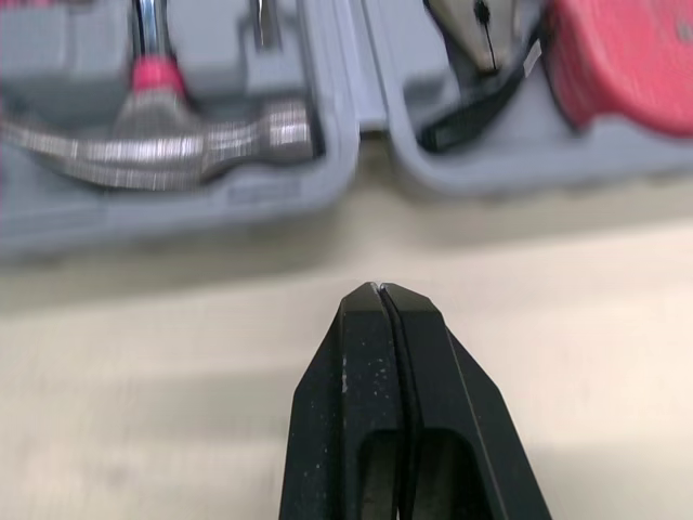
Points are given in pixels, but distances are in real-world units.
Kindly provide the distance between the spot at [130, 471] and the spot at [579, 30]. 15.3 cm.
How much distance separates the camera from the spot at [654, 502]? 9.6 cm.
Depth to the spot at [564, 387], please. 10.2 cm.
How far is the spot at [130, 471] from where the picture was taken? 9.7 cm.
